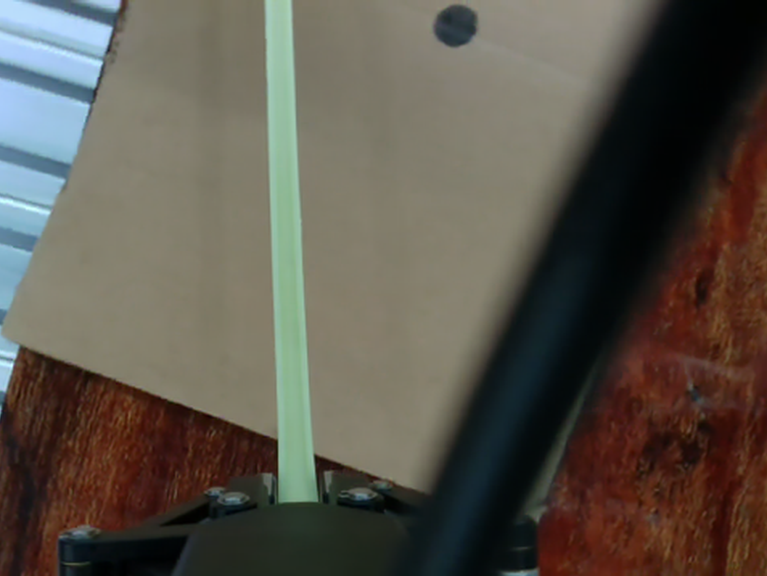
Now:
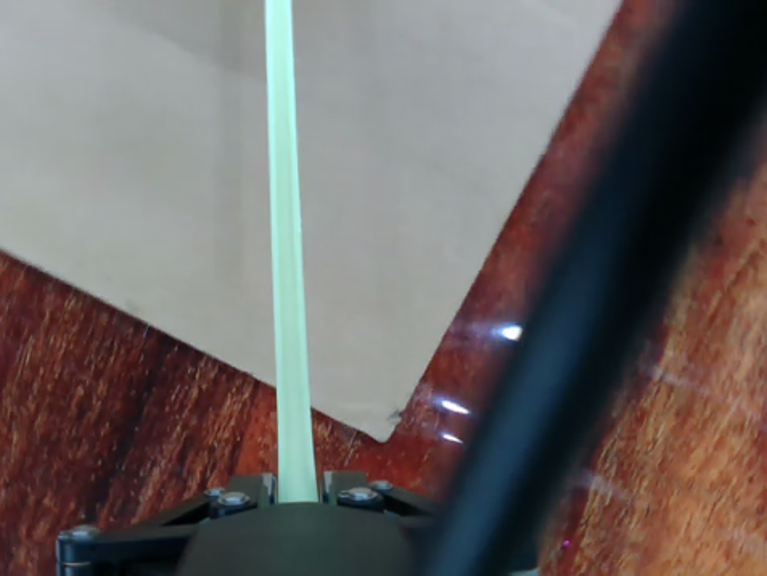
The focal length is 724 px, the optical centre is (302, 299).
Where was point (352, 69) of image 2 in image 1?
[458, 180]
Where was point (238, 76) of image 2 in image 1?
[351, 199]
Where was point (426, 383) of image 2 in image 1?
[564, 468]
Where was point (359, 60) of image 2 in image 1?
[463, 170]
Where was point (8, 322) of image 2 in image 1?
[153, 461]
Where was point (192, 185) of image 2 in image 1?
[318, 307]
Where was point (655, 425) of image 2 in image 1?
out of view
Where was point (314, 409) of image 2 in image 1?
hidden
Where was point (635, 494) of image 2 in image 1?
out of view
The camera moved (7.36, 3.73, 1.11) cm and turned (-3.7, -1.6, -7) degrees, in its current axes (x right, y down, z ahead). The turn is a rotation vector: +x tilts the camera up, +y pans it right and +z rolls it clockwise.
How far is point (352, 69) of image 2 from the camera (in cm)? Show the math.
In image 1: (458, 180)
Lens distortion: small
With the camera's turn undone = (458, 180) rotated by (3.7, 1.6, 7) degrees = (498, 152)
Disparity in x = 498 - 352 = 146 px
Pixels from centre = 498 - 302 = 196 px
Depth = (focal length * move right - pixels from centre * move ahead) / disparity = (724 * 7.36 - 196 * 1.11) / 146 = (5328.64 - 217.56) / 146 = 5111.08 / 146 = 35.0 cm
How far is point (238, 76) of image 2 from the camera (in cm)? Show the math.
In image 1: (351, 199)
Lens distortion: small
With the camera's turn undone = (351, 199) rotated by (3.7, 1.6, 7) degrees = (387, 159)
Disparity in x = 387 - 238 = 149 px
Pixels from centre = 387 - 302 = 85 px
Depth = (focal length * move right - pixels from centre * move ahead) / disparity = (724 * 7.36 - 85 * 1.11) / 149 = (5328.64 - 94.35) / 149 = 5234.29 / 149 = 35.1 cm
